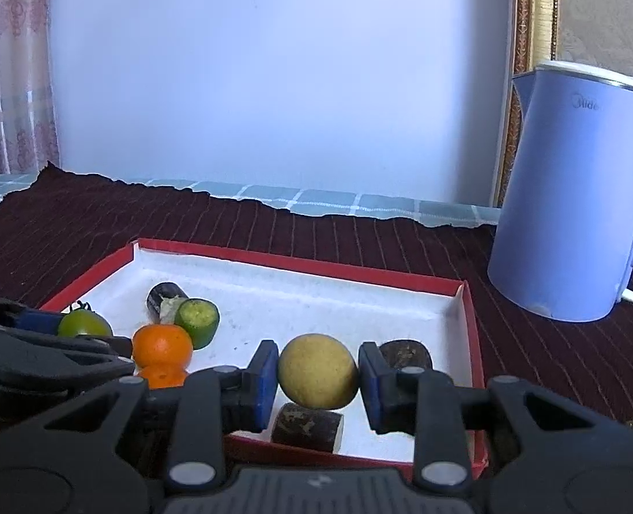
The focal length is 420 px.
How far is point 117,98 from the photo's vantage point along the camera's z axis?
988 millimetres

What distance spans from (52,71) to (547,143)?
50.68 inches

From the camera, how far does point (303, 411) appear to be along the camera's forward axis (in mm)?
222

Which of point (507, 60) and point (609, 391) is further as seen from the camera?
point (507, 60)

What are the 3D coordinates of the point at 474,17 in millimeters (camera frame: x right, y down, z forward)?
(294, -444, 674)

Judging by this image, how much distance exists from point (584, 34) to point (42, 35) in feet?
4.462

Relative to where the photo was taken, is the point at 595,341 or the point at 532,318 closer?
the point at 595,341

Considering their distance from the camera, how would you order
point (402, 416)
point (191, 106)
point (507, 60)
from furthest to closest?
point (191, 106) > point (507, 60) > point (402, 416)

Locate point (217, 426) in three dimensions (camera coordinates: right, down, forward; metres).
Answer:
(-0.018, 0.030, 0.071)

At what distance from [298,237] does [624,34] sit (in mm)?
640

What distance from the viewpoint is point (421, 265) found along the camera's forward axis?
449mm

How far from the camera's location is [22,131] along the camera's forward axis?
1032mm

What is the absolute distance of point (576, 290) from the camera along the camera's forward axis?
34.6cm

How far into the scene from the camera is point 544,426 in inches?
2.83

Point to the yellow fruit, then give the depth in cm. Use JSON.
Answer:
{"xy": [316, 370], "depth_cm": 12.9}

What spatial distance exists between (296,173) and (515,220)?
61.1 centimetres

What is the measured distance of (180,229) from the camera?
51.5 centimetres

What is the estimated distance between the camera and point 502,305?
0.383 metres
